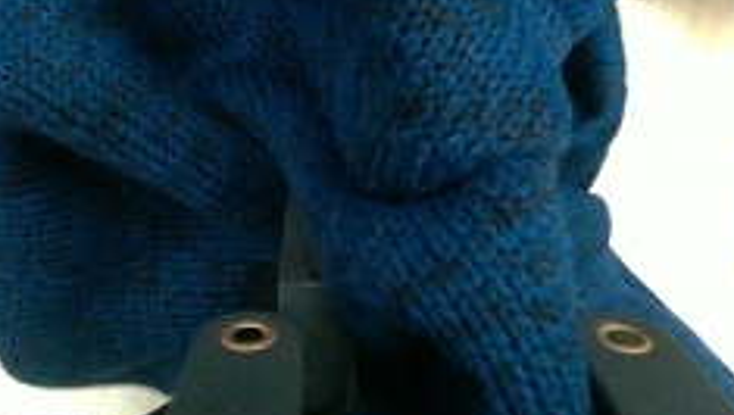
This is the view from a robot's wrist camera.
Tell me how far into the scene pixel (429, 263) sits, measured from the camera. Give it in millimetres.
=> Roughly 72 millimetres
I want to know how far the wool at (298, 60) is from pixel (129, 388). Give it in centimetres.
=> Roughly 12.6 centimetres
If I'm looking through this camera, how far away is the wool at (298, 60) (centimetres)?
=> Roughly 8.9 centimetres
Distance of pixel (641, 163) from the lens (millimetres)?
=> Roughly 213 millimetres
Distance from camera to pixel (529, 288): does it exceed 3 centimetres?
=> Yes
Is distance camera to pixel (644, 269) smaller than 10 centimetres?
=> No
